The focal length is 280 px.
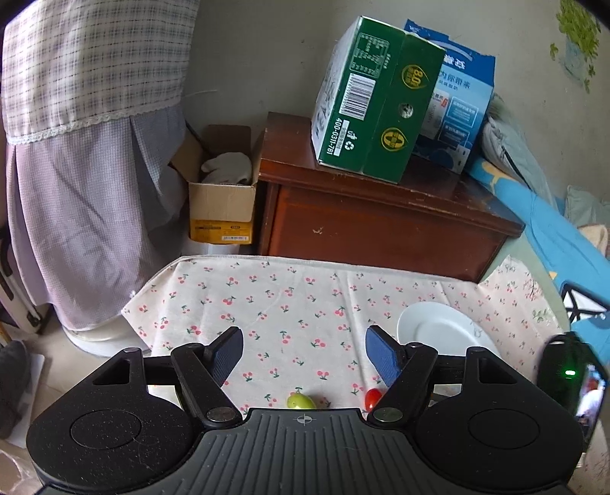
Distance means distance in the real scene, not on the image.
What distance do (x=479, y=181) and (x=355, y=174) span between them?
16.23 inches

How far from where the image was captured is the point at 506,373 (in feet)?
0.224

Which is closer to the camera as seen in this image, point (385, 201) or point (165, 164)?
point (385, 201)

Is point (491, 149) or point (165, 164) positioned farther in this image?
point (491, 149)

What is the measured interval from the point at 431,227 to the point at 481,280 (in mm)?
224

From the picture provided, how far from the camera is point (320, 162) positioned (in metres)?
0.346

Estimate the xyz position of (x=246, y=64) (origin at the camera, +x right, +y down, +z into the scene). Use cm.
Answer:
(-15.0, -50.4, 58.1)

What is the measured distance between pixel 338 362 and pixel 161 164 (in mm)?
406

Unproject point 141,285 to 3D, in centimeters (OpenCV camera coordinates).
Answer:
(-31.9, 4.4, 48.6)

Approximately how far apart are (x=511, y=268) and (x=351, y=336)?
0.363m

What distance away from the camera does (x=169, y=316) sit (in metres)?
0.322

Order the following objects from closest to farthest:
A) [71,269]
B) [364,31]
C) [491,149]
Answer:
[364,31]
[71,269]
[491,149]

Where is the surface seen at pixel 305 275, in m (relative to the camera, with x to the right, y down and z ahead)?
(0.000, 0.019, 0.437)

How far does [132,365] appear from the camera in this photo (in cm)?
7.5

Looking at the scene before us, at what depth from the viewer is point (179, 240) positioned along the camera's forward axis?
0.553 m

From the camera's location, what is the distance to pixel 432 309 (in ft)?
1.389

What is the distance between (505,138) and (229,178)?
2.010ft

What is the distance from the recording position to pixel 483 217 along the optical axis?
407 mm

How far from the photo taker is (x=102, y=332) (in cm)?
50.3

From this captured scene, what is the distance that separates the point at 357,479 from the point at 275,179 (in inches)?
13.38

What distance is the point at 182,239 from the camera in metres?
0.555

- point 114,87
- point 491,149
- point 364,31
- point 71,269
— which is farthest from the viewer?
point 491,149

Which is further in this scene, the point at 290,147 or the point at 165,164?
the point at 165,164
